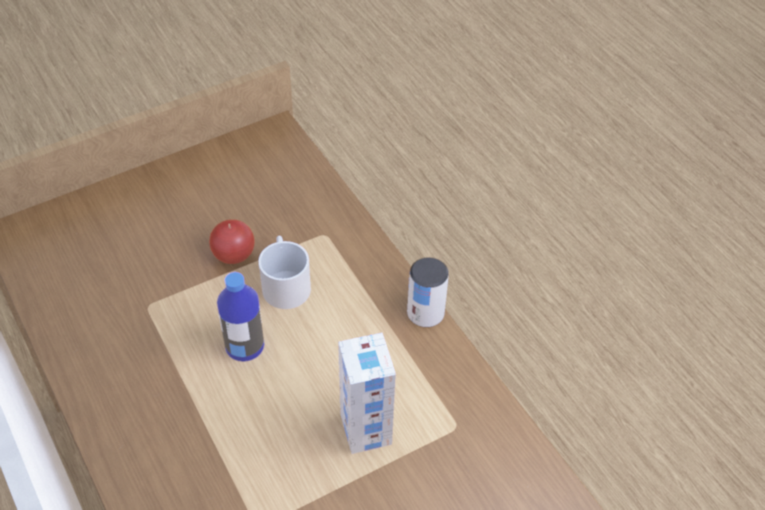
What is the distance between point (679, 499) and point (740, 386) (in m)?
0.38

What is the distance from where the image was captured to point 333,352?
5.570 feet

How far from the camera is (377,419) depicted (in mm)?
1510

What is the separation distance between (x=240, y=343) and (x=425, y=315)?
323 millimetres

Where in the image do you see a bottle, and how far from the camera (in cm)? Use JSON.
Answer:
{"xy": [240, 319], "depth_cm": 159.0}

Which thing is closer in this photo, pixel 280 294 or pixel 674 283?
pixel 280 294

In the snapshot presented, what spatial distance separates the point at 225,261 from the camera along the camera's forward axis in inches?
70.49

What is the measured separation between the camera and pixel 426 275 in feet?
5.43

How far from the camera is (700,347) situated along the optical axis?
2.54m

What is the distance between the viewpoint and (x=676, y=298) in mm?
2644

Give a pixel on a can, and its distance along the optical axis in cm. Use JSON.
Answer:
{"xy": [427, 292], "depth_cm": 165.3}

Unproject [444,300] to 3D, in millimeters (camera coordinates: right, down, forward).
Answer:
(107, 78, 1697)

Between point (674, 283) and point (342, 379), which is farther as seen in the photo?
point (674, 283)

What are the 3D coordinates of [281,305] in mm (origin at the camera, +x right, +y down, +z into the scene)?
(-180, 90, 1748)

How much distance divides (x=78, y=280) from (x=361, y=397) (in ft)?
2.12

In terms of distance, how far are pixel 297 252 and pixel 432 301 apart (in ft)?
0.87

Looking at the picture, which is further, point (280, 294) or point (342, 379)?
point (280, 294)

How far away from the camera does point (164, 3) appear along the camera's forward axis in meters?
3.44

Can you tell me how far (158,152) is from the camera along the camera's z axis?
1982 millimetres
